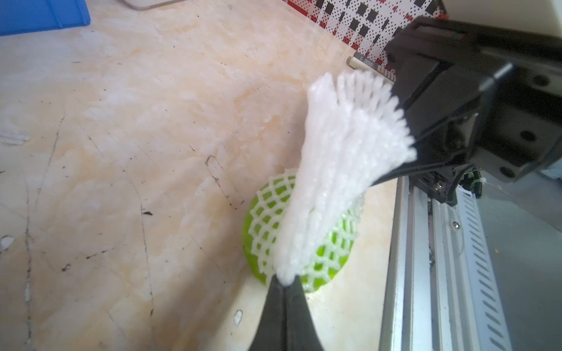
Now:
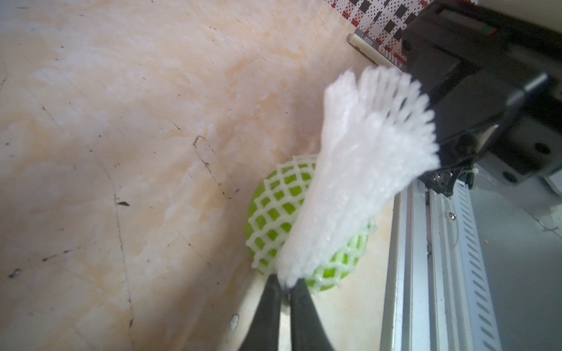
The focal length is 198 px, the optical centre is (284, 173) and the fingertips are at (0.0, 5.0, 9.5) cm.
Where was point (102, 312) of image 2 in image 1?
[129, 301]
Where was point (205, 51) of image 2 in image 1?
[217, 83]
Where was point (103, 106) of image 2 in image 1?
[134, 134]
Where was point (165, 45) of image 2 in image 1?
[183, 82]
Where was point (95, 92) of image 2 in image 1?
[128, 124]
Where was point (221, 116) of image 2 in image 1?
[229, 138]
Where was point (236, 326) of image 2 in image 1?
[239, 321]
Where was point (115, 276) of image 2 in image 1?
[140, 273]
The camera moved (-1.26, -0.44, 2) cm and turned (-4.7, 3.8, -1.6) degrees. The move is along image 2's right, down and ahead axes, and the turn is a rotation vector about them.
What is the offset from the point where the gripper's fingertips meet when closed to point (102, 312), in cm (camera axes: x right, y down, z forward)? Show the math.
Same point in image 1: (129, 301)
Lens distortion: small
Corrected for the turn = (129, 301) rotated by (4.7, -3.8, 1.6) degrees = (112, 281)
Disparity in y = 281 - 312 = -31 px
Pixels from centre = 281 - 173 = 108 px
Depth = (focal length × move down - pixels from centre × move ahead) / disparity = (198 × (-0.44) - 108 × 2) / (-31) = (-87.12 - 216) / (-31) = -303.12 / (-31) = 9.8 cm
Right of the camera ≈ -9.0 cm
Down from the camera ≈ 6.5 cm
Offset = (right, down, depth) - fingertips = (-9.0, 6.5, 9.8) - (0.0, 5.0, 9.5) = (-9.0, 1.5, 0.3) cm
Between the fingers? no
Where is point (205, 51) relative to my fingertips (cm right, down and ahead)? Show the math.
Same point in image 1: (217, 83)
Lens distortion: small
Corrected for the turn = (217, 83) rotated by (4.7, -3.8, 1.6) degrees = (202, 58)
Disparity in y = 58 - 51 = 7 px, too small to triangulate
Depth ≈ 21.6 cm
Right of the camera ≈ -8.6 cm
Down from the camera ≈ -12.5 cm
Offset = (right, down, depth) - fingertips = (-8.6, -12.5, 21.6) - (0.0, 5.0, 9.5) = (-8.6, -17.5, 12.1) cm
Between the fingers? no
